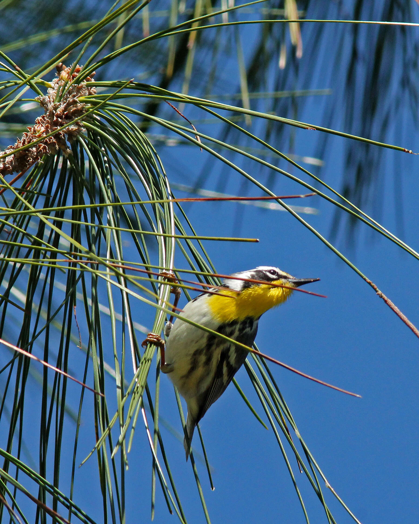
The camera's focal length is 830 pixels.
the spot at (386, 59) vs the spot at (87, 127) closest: The spot at (87, 127)
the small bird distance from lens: 42.9 cm
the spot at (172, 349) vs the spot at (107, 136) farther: The spot at (172, 349)
